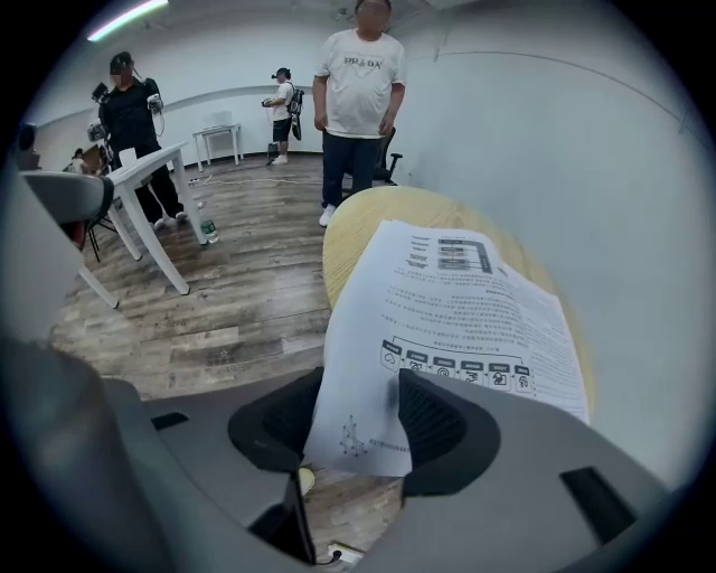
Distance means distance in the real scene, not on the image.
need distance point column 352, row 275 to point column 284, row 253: approximately 1169 mm
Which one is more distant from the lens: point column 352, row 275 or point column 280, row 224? point column 280, row 224
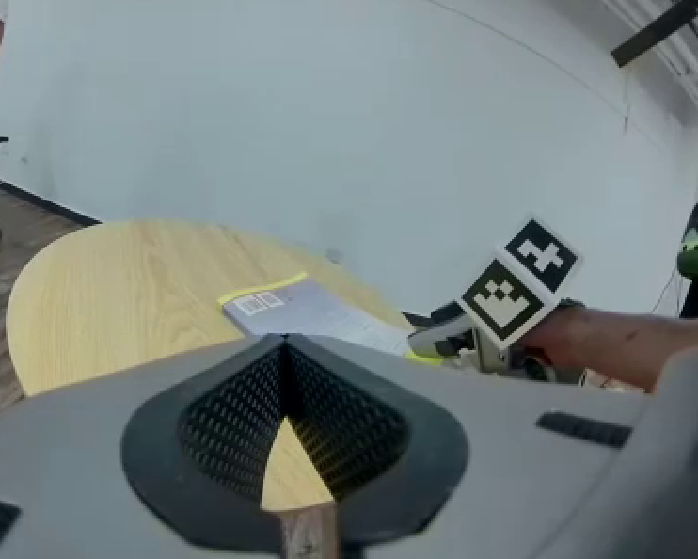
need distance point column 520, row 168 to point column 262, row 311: approximately 2156 mm
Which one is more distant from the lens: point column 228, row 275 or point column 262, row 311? point column 228, row 275
